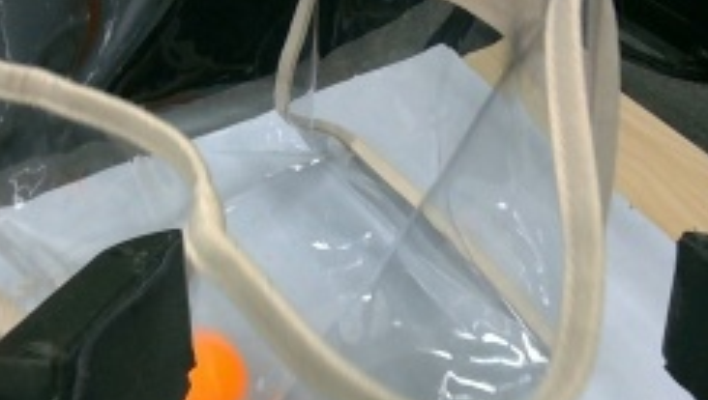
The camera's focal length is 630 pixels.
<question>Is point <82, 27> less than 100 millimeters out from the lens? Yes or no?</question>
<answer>no</answer>
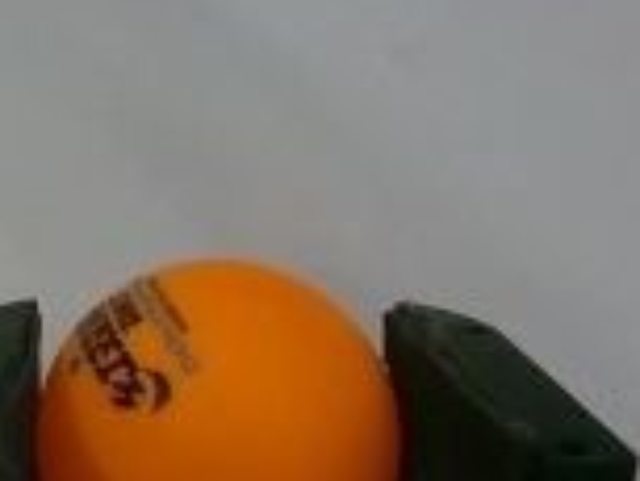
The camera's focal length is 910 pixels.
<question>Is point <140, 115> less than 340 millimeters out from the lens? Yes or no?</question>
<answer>yes</answer>
